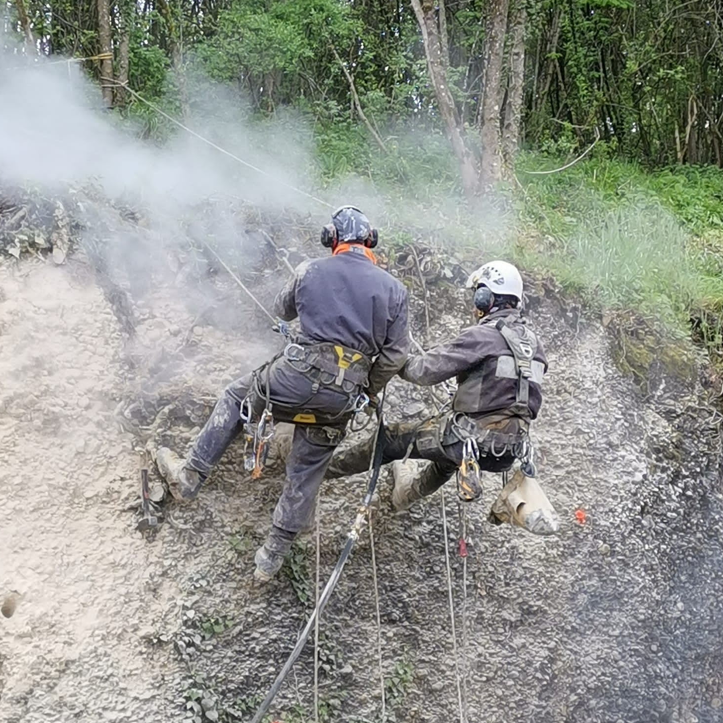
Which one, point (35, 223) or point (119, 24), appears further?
point (119, 24)

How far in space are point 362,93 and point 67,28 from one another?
4216mm

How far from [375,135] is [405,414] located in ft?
11.4

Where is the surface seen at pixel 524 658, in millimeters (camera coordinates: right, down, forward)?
(1003, 1832, 4772)

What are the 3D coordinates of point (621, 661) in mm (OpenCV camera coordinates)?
(1645, 1898, 4931)

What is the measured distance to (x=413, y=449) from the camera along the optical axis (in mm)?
4154

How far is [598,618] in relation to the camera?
492 centimetres

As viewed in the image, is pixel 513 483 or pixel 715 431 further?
pixel 715 431

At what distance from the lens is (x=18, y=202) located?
181 inches

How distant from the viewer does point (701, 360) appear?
5.54m

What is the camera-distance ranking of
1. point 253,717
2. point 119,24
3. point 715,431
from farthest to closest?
point 119,24
point 715,431
point 253,717

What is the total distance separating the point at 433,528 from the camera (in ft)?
15.5

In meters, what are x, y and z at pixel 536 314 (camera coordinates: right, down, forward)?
(1.23, -0.33, 5.37)

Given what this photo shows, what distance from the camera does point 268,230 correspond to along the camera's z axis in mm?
5386

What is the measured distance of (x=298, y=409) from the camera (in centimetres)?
376

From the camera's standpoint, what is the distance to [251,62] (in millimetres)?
7478

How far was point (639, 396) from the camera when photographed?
535 cm

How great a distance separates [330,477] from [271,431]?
751 mm

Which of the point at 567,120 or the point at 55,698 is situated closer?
the point at 55,698

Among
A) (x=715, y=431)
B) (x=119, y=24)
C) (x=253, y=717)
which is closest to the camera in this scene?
(x=253, y=717)

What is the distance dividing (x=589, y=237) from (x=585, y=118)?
4883 mm

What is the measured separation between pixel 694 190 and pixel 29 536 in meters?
7.29

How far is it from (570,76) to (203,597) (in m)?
9.20
